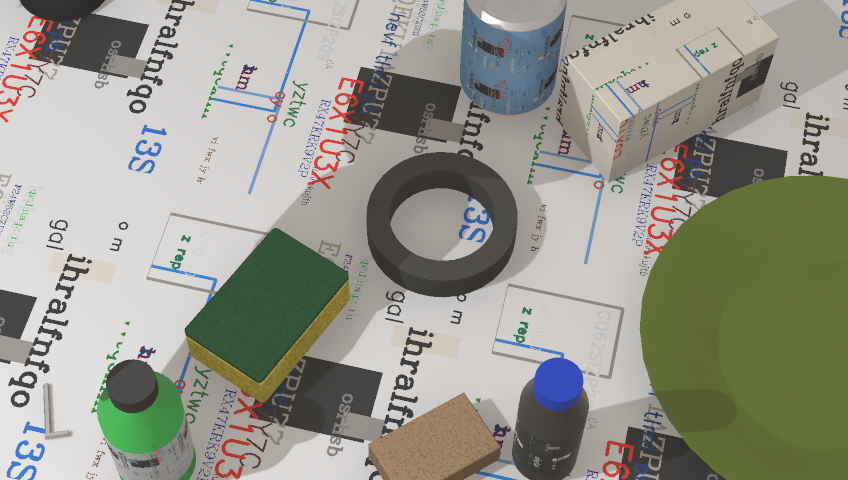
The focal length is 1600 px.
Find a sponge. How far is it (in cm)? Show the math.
Position in the image: (268, 314)
Endpoints: (217, 373), (317, 253)
Apparent span = sqrt((317 - 217)^2 + (373 - 253)^2) = 156 px
True span: about 10.7 cm
Distance from the camera = focal length * true span / apparent span = 1600 * 10.7 / 156 = 109.7 cm
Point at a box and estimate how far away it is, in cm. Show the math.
Position in the image: (663, 80)
Endpoints: (566, 131), (764, 22)
Apparent span = sqrt((764 - 566)^2 + (131 - 22)^2) = 226 px
True span: about 16.5 cm
Distance from the camera = focal length * true span / apparent span = 1600 * 16.5 / 226 = 116.8 cm
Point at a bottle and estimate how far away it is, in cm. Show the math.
Position in the image: (550, 421)
Endpoints: (517, 413), (584, 426)
Apparent span = sqrt((584 - 517)^2 + (426 - 413)^2) = 68 px
True span: about 4.3 cm
Distance from the camera = focal length * true span / apparent span = 1600 * 4.3 / 68 = 101.2 cm
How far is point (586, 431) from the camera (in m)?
1.086
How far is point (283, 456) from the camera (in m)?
1.073
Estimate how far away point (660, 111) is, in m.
1.145
